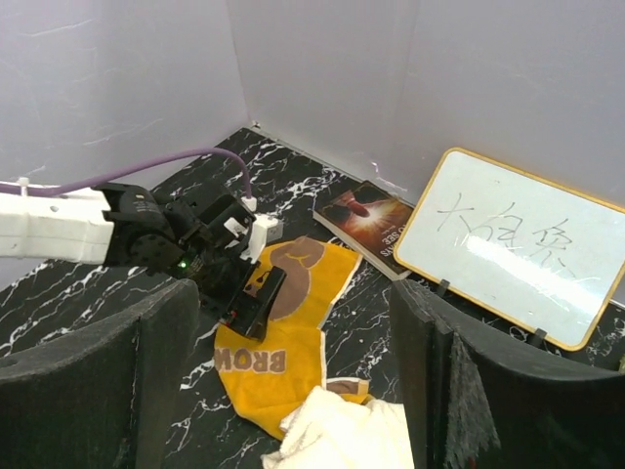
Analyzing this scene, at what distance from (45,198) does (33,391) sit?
357mm

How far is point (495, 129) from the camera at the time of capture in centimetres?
63.9

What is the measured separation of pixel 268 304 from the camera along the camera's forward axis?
0.561 meters

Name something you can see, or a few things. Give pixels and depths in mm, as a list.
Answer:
- dark-covered book [360, 216]: 778 mm

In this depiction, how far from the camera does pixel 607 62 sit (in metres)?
0.497

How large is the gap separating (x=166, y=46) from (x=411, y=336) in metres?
0.829

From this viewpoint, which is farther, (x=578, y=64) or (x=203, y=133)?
(x=203, y=133)

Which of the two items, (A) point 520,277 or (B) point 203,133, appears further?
(B) point 203,133

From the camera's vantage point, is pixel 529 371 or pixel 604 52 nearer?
pixel 529 371

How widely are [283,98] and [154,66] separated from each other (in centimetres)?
26.1

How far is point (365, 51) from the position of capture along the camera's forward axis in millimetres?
711

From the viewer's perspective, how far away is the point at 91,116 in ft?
2.443

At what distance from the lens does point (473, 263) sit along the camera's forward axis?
0.640 metres

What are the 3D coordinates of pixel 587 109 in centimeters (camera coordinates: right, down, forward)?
(35.6, -16.1, 54.0)

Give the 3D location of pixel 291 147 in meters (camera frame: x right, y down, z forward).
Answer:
(-0.046, -0.195, 0.948)

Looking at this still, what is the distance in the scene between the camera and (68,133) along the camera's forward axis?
0.728m

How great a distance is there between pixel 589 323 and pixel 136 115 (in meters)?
0.831

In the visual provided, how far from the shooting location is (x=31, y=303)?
0.701 meters
